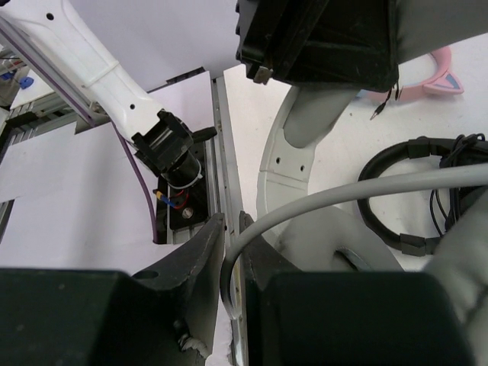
the headphones at pixel (467, 150) depth (from camera)	328 millimetres
side shift to align with the headphones at pixel (467, 150)	Right: 253 millimetres
